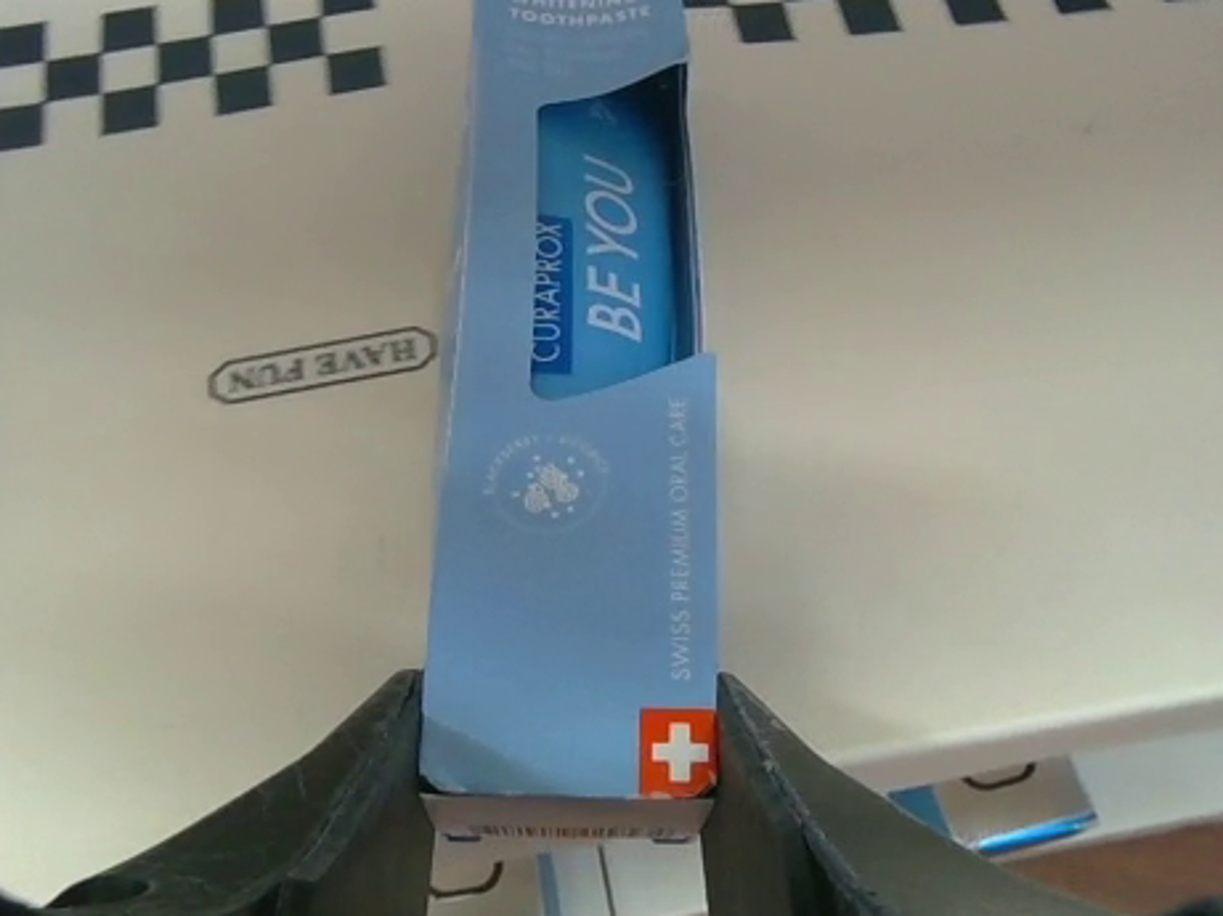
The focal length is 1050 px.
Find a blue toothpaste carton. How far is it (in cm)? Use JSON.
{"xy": [571, 619], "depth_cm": 13.2}
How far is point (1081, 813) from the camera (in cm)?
31.5
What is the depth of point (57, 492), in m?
0.180
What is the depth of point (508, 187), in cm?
15.9
